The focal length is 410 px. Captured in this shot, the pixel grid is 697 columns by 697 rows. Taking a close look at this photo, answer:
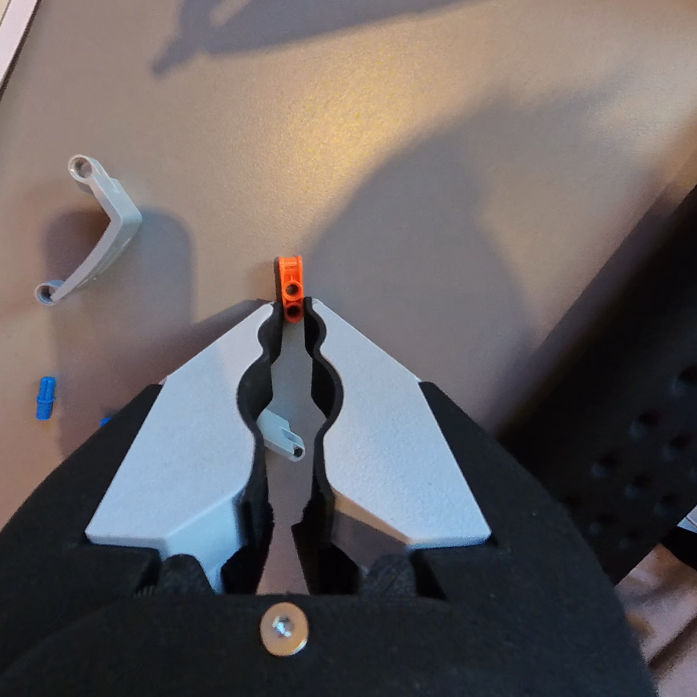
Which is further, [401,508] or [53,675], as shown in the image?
[401,508]

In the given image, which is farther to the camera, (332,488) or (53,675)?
(332,488)

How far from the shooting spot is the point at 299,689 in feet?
0.149

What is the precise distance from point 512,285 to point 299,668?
156mm

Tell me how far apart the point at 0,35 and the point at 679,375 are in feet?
0.830

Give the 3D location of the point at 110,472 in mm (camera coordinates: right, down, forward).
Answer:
(-44, 22, 70)

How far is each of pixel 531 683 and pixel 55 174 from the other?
0.539 feet

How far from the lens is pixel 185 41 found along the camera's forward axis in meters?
0.118

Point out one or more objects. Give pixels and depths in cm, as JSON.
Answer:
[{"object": "bent grey beam", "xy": [124, 222], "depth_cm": 11.1}, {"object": "orange connector", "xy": [290, 287], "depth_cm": 14.8}]

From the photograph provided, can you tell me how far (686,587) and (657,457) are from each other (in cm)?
7.8

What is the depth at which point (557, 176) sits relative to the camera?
0.162m

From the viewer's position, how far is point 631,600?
0.747ft

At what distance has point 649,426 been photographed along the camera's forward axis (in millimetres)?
180

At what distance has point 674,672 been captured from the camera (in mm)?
206

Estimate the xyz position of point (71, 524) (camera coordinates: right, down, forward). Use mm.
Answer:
(-45, 28, 61)

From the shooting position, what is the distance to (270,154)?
0.442 ft

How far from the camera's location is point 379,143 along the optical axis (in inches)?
5.61
